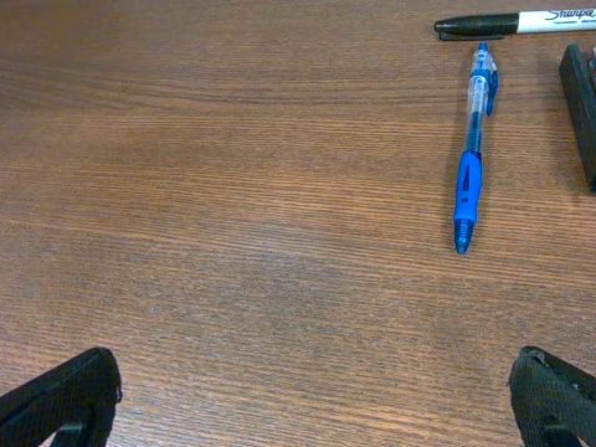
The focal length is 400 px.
1. Teleop check — nudging the hand 10 centimeters forward, would it still be short of the marker located at (474, 26)?
Options: Yes | No
Yes
2. Tell me if the tool tip is pointed at the blue pen located at (483, 85) with no more than 5 centimeters of miss.
Options: No | Yes
No
3. What's the lateral misalignment of the marker located at (474, 26) relative to the jaws?
Options: right by 10 centimeters | left by 10 centimeters
right by 10 centimeters
